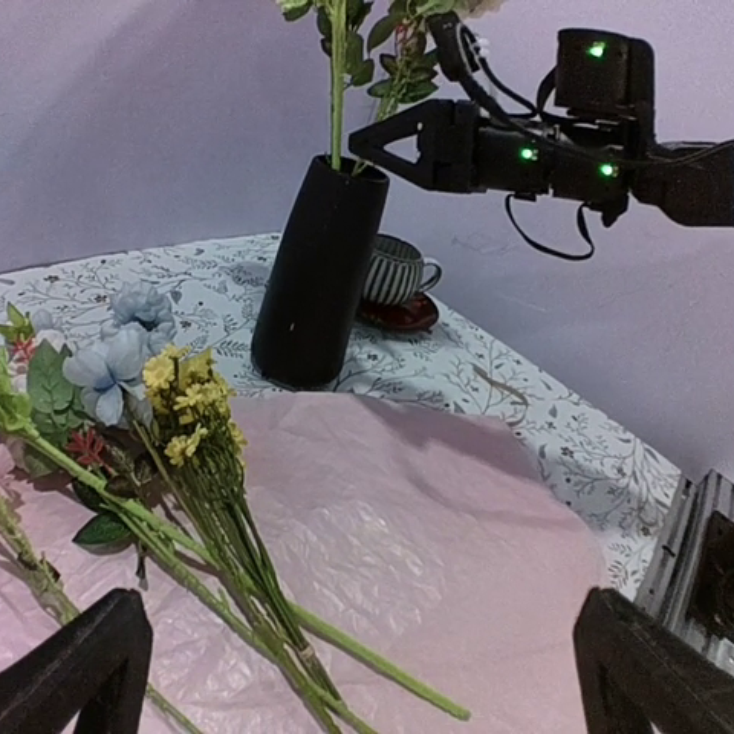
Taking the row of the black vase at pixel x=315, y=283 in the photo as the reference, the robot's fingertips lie below it.
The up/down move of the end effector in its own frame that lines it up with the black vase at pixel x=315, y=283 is 4.6 centimeters down.
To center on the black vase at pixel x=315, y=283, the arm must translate left.
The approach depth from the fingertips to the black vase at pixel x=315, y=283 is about 37.3 centimeters.
